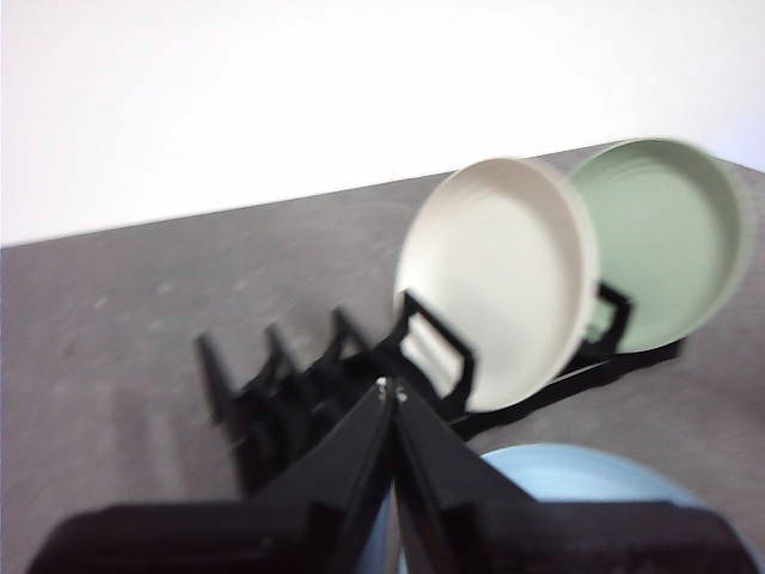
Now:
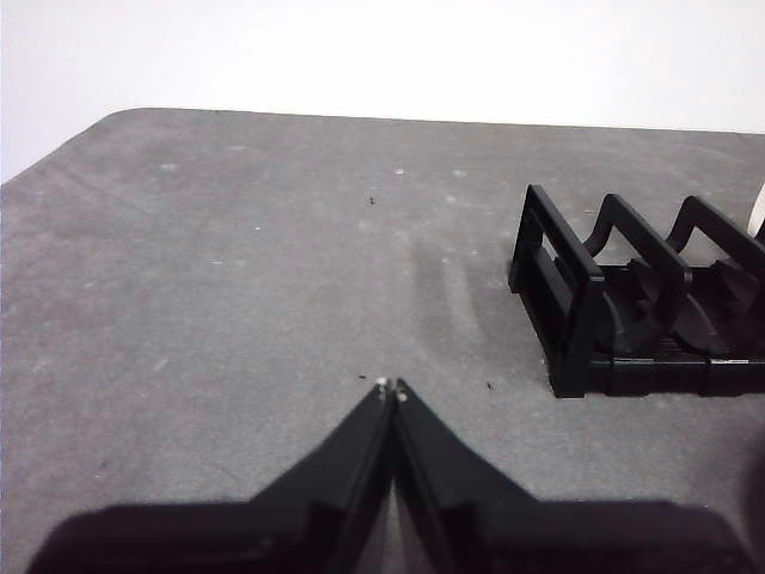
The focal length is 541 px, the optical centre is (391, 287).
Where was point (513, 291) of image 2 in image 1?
[216, 423]
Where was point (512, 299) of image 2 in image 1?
[215, 433]
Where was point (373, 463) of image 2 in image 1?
on the gripper
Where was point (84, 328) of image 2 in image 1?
out of view
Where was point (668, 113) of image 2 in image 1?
[355, 174]
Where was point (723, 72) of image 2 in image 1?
[387, 134]
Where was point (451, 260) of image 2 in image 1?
[154, 404]
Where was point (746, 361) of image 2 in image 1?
hidden
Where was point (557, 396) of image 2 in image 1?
hidden
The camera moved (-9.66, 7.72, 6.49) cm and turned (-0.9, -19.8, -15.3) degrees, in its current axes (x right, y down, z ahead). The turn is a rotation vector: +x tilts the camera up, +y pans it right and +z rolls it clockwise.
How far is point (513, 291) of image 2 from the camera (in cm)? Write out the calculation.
Match in image 1: (216, 423)
Lens distortion: small
With the camera's turn undone = (216, 423) rotated by (0.9, 19.8, 15.3) degrees = (380, 383)
Parallax in x = 380 - 513 = -133 px
Pixels from centre = 380 - 391 = -11 px
Depth = (focal length * move right - pixels from centre * move ahead) / parallax = (541 * (-9.66) - (-11) * 6.49) / (-133) = (-5226.06 - (-71.39)) / (-133) = -5154.67 / (-133) = 38.8 cm
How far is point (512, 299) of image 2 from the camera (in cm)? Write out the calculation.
Match in image 1: (215, 433)
Lens distortion: small
With the camera's turn undone = (215, 433) rotated by (0.9, 19.8, 15.3) degrees = (377, 391)
Parallax in x = 377 - 512 = -135 px
Pixels from centre = 377 - 391 = -14 px
Depth = (focal length * move right - pixels from centre * move ahead) / parallax = (541 * (-9.66) - (-14) * 6.49) / (-135) = (-5226.06 - (-90.86)) / (-135) = -5135.2 / (-135) = 38.0 cm
